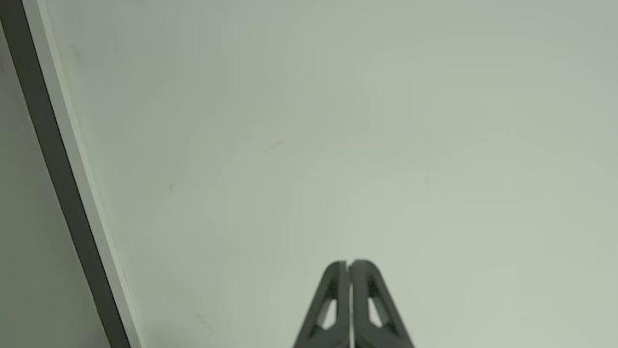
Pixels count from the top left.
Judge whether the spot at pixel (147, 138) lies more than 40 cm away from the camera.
Yes.

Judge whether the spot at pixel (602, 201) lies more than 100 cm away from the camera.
No.

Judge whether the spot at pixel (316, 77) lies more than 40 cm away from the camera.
Yes.

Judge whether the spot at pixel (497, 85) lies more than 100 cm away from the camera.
No.

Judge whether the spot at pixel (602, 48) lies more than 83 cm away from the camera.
No.

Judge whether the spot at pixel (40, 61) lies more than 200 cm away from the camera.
No.

